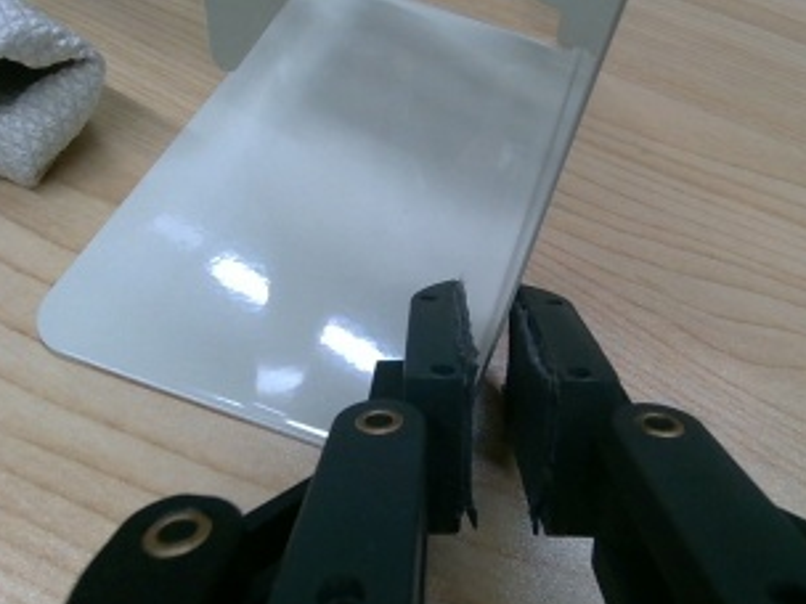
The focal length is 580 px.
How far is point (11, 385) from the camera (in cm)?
10.6
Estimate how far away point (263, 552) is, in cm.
6.4
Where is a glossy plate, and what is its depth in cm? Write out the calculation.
Location: (348, 186)
Opposite edges: (192, 121), (528, 245)
Span in the image = √((528 − 192)² + (245 − 121)²) = 358 px
True span ≈ 8.9 cm
Distance from the camera = focal length × true span / span in the image = 580 × 8.9 / 358 = 14.4 cm
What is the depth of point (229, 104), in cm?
14.8
